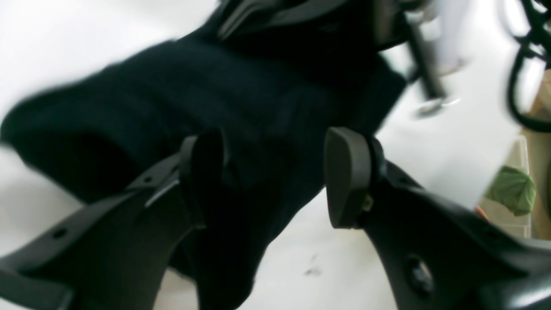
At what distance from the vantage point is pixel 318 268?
192 millimetres

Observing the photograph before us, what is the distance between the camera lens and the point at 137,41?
0.170 m

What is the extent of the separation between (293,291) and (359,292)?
0.060 m

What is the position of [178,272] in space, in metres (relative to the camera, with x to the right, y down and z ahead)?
(-0.065, 0.074, 0.150)

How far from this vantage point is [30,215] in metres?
0.146

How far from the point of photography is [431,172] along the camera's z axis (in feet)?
0.826

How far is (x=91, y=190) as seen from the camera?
0.434ft

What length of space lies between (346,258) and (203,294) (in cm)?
11.6

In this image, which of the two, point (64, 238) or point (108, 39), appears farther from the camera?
point (108, 39)

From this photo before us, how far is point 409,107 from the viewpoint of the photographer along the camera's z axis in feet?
0.846

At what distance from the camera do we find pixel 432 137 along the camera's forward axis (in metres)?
0.260

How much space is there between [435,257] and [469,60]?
351 mm

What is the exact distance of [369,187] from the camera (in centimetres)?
8.3

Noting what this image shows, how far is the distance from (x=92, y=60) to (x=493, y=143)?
0.417 m

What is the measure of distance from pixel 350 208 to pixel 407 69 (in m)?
0.237

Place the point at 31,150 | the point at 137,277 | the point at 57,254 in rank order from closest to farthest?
1. the point at 57,254
2. the point at 137,277
3. the point at 31,150

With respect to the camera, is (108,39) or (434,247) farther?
(108,39)

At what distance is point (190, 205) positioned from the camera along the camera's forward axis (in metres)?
0.087

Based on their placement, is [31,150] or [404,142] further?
[404,142]

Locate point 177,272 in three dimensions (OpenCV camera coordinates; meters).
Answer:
(-0.066, 0.074, 0.150)

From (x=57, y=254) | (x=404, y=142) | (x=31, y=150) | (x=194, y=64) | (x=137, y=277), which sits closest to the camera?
(x=57, y=254)

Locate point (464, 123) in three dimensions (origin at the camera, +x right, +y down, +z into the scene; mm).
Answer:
(221, -41, 278)

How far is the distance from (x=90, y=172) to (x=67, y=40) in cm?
10.1
